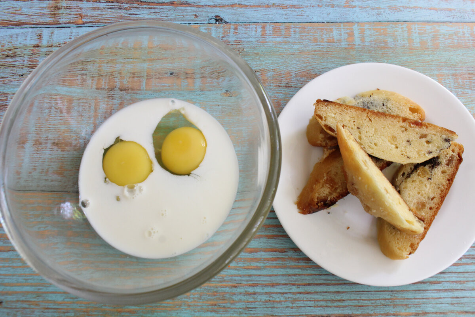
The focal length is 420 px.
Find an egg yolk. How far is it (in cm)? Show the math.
Pixel: (126, 163)
Edge pixels: (102, 162), (151, 164)
Size in pixels = √((151 − 102)² + (164 − 162)²) = 49 px
True size ≈ 4.0 cm
Distance = focal length × true size / size in pixels = 420 × 4.0 / 49 = 34.3 cm
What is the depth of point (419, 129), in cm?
38.6
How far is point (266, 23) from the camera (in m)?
0.429
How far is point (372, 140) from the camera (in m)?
0.387
